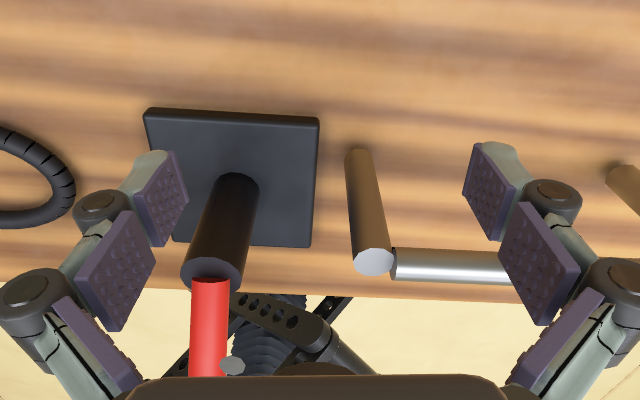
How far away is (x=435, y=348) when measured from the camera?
1999 mm

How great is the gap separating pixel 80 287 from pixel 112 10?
200mm

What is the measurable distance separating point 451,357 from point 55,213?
2.169 metres

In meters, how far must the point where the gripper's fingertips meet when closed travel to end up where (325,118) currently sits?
0.133

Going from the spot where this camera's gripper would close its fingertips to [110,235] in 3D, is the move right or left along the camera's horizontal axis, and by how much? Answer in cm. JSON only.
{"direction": "left", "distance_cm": 5.7}

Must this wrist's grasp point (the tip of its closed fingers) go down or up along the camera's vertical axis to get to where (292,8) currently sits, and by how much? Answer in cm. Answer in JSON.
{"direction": "up", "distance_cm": 10.3}

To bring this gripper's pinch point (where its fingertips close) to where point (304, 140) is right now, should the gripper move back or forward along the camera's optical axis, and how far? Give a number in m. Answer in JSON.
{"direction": "forward", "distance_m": 0.118}

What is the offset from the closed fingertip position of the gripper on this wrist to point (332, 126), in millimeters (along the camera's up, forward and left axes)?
(42, 128, -8)

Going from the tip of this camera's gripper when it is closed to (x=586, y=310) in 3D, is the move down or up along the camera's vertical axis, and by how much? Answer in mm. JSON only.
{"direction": "down", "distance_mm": 33}

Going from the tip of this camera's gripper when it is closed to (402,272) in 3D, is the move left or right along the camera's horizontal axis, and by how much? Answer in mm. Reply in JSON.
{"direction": "right", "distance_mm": 40}

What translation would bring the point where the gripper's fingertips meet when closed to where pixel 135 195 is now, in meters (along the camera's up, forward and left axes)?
(-0.009, -0.027, 0.057)

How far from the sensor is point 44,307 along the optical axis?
3.16 inches

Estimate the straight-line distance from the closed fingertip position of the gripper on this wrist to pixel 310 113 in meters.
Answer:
0.132

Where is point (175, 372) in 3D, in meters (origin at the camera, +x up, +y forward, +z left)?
(-0.326, 0.703, 0.273)

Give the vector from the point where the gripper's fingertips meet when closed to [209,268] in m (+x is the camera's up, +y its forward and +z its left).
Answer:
(-0.050, 0.072, 0.064)

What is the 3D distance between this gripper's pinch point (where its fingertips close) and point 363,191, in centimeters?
9.0

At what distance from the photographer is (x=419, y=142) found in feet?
0.903

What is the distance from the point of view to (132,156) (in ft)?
0.927

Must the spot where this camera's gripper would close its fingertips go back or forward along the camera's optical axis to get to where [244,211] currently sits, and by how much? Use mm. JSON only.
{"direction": "forward", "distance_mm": 108}

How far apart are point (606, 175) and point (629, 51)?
0.099 m
